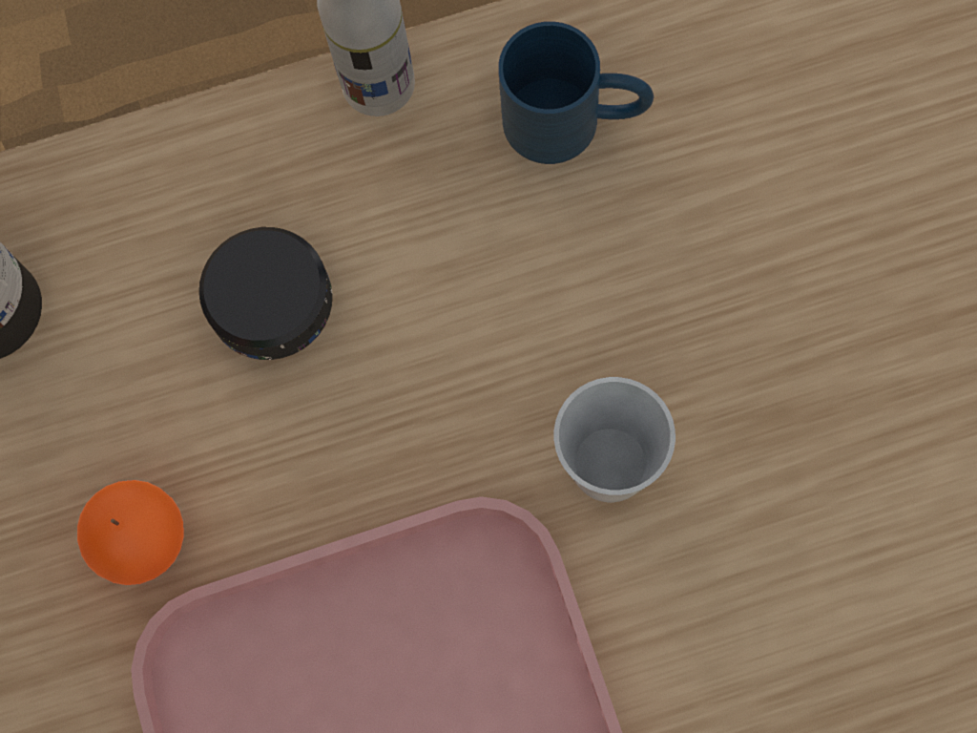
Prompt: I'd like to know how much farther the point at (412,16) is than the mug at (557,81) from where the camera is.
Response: 82.3 centimeters

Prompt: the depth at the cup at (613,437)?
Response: 97.4 centimeters

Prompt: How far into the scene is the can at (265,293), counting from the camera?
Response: 98.0 centimeters

